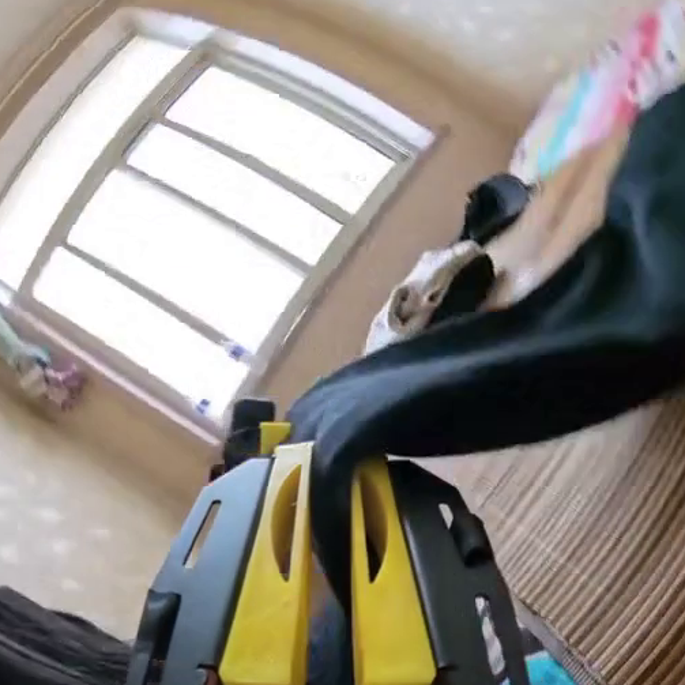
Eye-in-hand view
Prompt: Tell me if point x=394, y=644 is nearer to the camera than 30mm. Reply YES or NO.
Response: NO

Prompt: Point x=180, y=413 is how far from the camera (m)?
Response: around 1.718m

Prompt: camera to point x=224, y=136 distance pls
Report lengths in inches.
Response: around 74.7in

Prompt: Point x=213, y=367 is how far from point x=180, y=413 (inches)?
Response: around 10.8in

